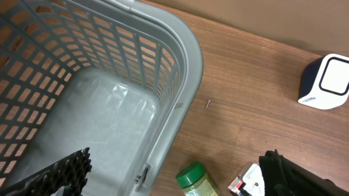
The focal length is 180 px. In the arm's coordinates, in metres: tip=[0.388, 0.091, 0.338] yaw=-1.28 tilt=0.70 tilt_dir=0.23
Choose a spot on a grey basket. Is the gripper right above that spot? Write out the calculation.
Grey basket: at (185, 60)
Going straight down, the gripper lands at: (169, 153)
Error right in the picture ≈ 0.016 m
Error up in the picture ≈ 0.095 m
Picture right, in the arm's axes = (cos(yaw), sin(yaw)) = (cos(-1.28), sin(-1.28)) = (0.287, -0.958)
Picture up, in the arm's axes = (-sin(yaw), cos(yaw)) = (0.958, 0.287)
Move = error right × picture right + error up × picture up = 0.016 × (0.287, -0.958) + 0.095 × (0.958, 0.287) = (0.096, 0.012) m
Goal = tip + move = (0.388, 0.091) + (0.096, 0.012) = (0.484, 0.103) m
Length of the move = √(0.096² + 0.012²) = 0.097 m
Lined up (within 0.02 m)? 0.097 ≥ 0.02, so no
